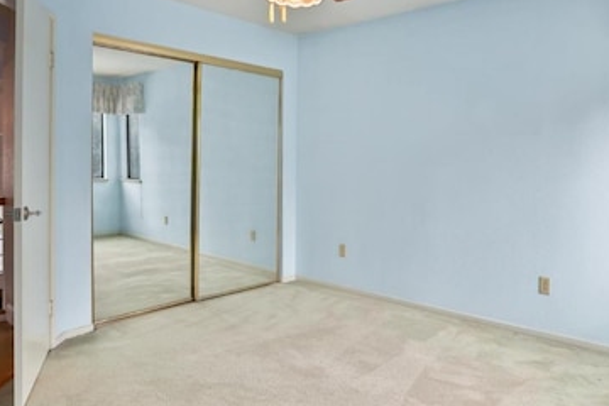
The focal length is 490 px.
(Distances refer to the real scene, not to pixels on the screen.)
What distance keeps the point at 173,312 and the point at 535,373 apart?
8.76ft

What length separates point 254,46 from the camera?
4.53m

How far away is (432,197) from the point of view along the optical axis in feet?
12.9

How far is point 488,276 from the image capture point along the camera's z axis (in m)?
3.65

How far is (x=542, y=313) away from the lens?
11.1 ft

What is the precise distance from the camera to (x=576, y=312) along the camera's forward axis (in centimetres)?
323

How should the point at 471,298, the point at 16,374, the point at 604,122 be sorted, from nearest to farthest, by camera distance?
the point at 16,374 → the point at 604,122 → the point at 471,298

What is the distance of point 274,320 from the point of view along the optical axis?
3.84 metres

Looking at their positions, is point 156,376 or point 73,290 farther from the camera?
point 73,290

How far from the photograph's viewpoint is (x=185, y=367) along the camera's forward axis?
3003 millimetres

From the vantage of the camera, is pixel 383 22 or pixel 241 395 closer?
pixel 241 395

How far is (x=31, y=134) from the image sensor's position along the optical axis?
265cm

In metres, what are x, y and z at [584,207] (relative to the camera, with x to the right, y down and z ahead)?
(1.87, 0.03, 3.16)

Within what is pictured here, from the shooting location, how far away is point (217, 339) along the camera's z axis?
136 inches

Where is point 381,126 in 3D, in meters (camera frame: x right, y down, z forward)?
(0.69, -0.69, 4.25)

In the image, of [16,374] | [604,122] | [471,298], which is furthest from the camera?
[471,298]

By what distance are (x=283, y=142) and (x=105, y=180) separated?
65.6 inches

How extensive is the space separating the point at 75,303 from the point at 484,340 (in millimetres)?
2838

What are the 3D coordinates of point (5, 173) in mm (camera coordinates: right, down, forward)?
(-2342, -246, 4005)

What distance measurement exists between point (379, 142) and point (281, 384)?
228cm

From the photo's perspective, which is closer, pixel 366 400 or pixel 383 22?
pixel 366 400

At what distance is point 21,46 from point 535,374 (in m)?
3.28

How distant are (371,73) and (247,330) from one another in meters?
2.41
